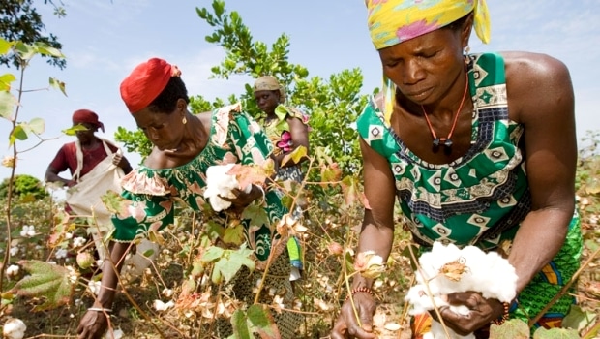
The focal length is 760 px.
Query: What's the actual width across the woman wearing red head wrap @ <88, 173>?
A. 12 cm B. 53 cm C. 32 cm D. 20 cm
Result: B
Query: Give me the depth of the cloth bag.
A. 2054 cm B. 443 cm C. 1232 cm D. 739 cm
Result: B
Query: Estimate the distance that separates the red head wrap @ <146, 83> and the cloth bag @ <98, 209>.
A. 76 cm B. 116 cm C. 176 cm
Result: C
